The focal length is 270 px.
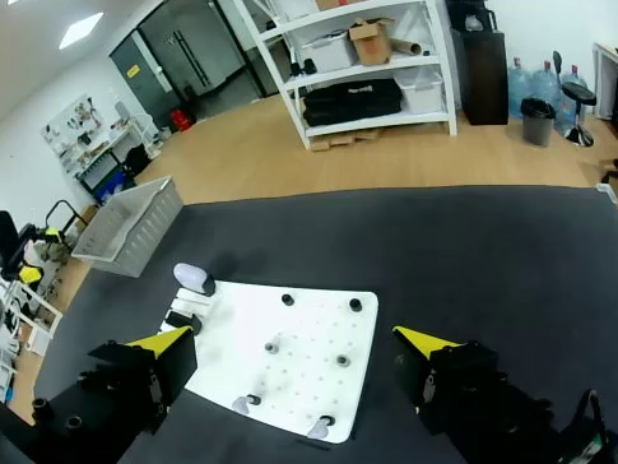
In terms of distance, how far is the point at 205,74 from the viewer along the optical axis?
136.98 inches

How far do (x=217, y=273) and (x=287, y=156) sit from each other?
1883 millimetres

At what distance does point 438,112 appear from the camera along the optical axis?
5.161ft

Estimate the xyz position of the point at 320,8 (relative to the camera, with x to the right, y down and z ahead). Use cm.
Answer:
(8.1, -133.8, 119.8)

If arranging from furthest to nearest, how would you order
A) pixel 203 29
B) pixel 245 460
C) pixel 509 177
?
pixel 203 29 → pixel 509 177 → pixel 245 460

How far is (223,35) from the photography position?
9.715 ft

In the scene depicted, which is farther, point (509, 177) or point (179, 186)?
point (179, 186)

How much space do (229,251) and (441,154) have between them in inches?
61.58

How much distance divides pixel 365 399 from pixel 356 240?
195 mm

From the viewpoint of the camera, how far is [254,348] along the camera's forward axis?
0.28 m

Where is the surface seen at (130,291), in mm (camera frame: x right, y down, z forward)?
(-359, 118, 449)

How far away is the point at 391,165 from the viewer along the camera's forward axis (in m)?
1.63

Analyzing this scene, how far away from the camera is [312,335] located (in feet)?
0.88

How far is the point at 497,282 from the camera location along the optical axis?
0.760 ft

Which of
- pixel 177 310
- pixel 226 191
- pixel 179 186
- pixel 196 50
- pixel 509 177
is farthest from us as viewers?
pixel 196 50

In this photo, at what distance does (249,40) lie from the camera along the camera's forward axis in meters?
2.99

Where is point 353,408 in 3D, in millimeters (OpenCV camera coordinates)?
(41, 158, 203)

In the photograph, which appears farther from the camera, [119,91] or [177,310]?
[119,91]

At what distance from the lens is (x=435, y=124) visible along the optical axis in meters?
1.77

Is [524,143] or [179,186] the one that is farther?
[179,186]

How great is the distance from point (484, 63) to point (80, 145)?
16.263 ft

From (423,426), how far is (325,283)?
19.5 centimetres

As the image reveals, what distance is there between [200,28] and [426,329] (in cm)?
435.3
